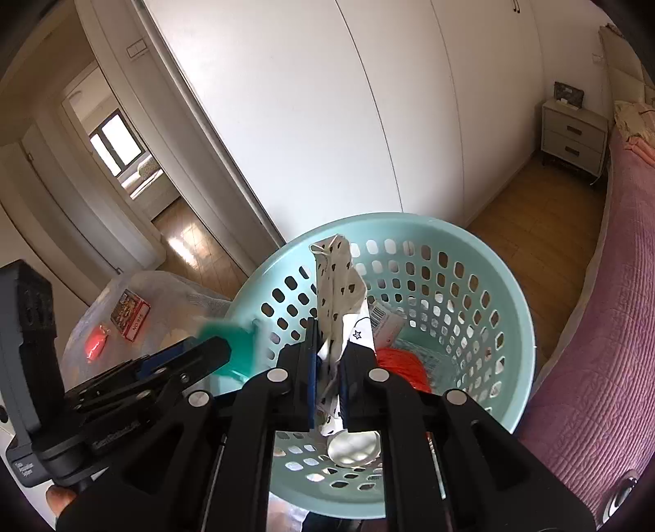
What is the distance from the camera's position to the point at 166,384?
0.093 m

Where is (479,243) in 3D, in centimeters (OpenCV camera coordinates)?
(13.0, -1.9, 18.6)

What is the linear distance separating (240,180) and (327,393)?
0.478 metres

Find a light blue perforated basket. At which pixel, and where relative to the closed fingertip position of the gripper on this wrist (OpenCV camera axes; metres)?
[409,217], offset (0.081, -0.084, 0.107)

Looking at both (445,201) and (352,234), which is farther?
(445,201)

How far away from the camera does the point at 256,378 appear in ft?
0.242

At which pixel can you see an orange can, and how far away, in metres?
(400,360), 0.251 metres

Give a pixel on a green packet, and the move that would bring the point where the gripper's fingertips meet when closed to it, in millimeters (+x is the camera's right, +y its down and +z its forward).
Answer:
(233, 347), offset (-62, 18, 23)

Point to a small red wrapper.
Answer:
(96, 344)

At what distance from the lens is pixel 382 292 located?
12.67 inches

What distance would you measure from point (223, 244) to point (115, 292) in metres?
0.777

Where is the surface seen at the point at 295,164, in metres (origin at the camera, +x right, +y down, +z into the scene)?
(-0.061, -0.204, 0.479)

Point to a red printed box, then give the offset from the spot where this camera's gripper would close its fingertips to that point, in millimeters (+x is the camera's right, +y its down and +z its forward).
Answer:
[129, 314], offset (-257, 28, 123)

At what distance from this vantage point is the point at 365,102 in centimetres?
48.6

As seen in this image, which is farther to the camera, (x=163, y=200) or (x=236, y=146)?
(x=163, y=200)

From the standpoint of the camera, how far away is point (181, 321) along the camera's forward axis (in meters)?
0.239

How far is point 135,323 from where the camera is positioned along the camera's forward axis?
0.249 metres

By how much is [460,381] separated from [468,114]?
34.50 inches

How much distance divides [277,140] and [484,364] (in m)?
0.474

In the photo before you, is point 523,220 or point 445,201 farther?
point 523,220

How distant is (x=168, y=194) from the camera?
2964 mm

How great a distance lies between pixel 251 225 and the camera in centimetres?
113.6
